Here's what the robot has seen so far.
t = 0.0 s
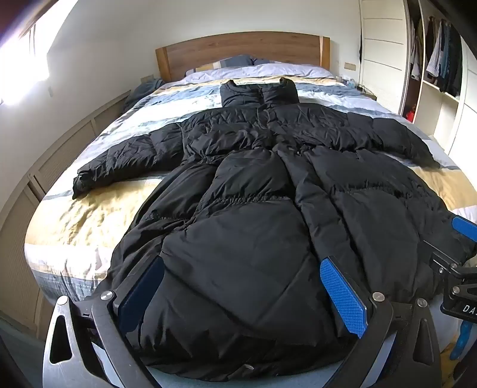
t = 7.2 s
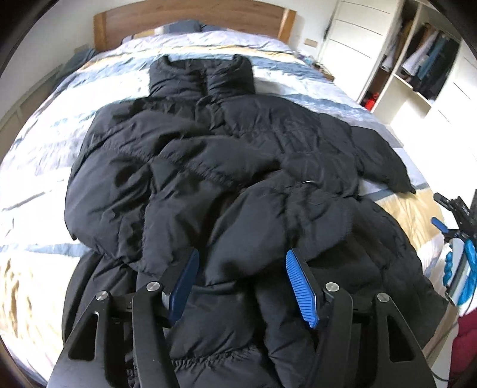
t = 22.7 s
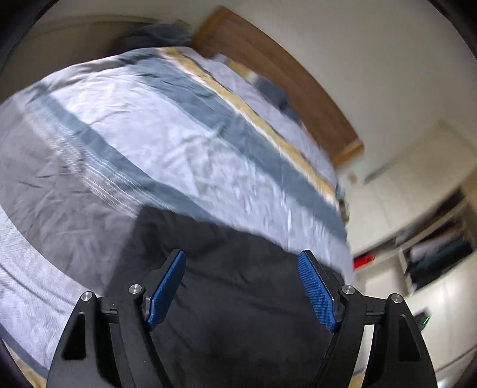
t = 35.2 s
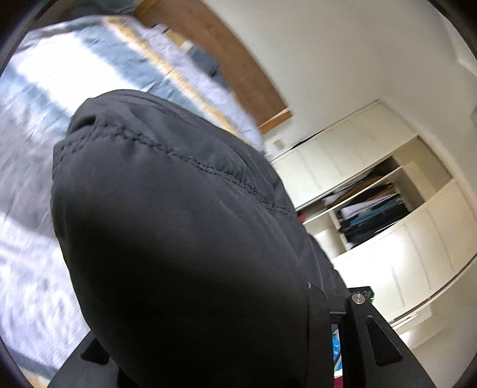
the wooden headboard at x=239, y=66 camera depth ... 1.302 m
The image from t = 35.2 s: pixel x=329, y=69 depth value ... 1.404 m
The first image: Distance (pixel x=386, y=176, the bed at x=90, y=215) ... 0.668 m
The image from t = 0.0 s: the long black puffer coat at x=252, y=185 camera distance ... 0.249 m
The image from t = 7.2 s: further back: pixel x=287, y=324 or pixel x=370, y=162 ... pixel x=370, y=162
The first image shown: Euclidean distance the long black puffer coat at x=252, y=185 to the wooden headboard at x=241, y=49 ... 1.914 m
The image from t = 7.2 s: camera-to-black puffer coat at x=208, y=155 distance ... 0.181 m
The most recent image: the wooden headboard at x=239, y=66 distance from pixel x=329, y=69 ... 0.989 m
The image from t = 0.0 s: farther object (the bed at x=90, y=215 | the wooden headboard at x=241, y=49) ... the wooden headboard
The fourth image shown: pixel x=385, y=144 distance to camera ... 1.476 m
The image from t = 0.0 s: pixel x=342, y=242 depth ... 0.171 m
